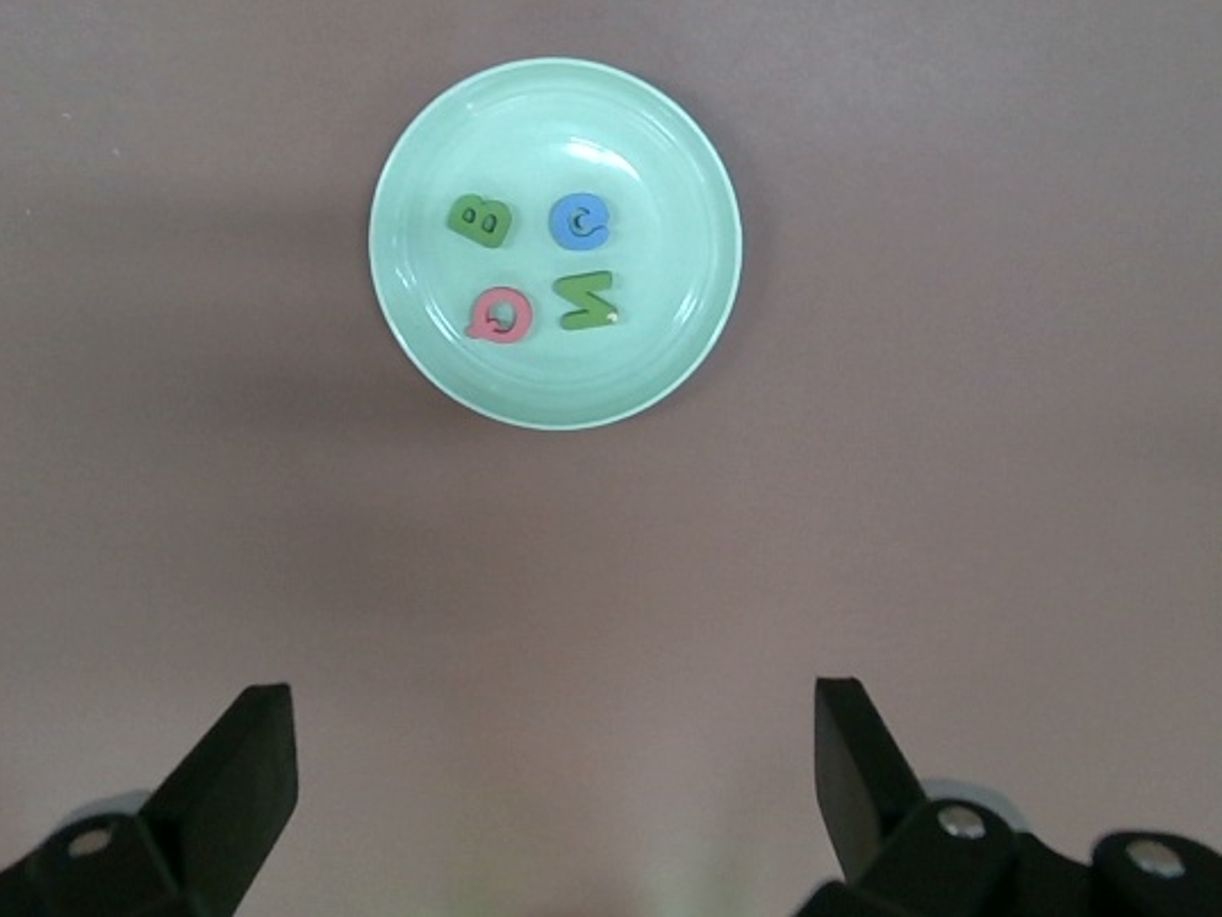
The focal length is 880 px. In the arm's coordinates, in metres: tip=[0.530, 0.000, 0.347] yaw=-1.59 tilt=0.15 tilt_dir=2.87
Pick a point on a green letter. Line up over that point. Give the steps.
Green letter: at (595, 312)
Where the gripper would land: (609, 321)
Offset right in the image ≈ -0.008 m
Offset up in the image ≈ 0.006 m
Image right, in the arm's axes = (cos(yaw), sin(yaw)) = (cos(-1.59), sin(-1.59)) = (-0.019, -1.000)
Image up, in the arm's axes = (-sin(yaw), cos(yaw)) = (1.000, -0.019)
Move = offset right × image right + offset up × image up = -0.008 × (-0.019, -1.000) + 0.006 × (1.000, -0.019) = (0.006, 0.008) m
New position = tip + move = (0.530, 0.000) + (0.006, 0.008) = (0.536, 0.008) m
Distance to move = √(0.006² + 0.008²) = 0.010 m
Lined up before the move (within 0.02 m)? 0.010 < 0.02, so yes
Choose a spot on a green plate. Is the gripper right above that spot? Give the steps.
Green plate: at (558, 244)
Where the gripper would land: (609, 321)
Offset right in the image ≈ -0.027 m
Offset up in the image ≈ 0.043 m
Image right, in the arm's axes = (cos(yaw), sin(yaw)) = (cos(-1.59), sin(-1.59)) = (-0.019, -1.000)
Image up, in the arm's axes = (-sin(yaw), cos(yaw)) = (1.000, -0.019)
Move = offset right × image right + offset up × image up = -0.027 × (-0.019, -1.000) + 0.043 × (1.000, -0.019) = (0.044, 0.026) m
New position = tip + move = (0.530, 0.000) + (0.044, 0.026) = (0.574, 0.026) m
Distance to move = √(0.044² + 0.026²) = 0.051 m
Lined up (within 0.02 m)? 0.051 ≥ 0.02, so no
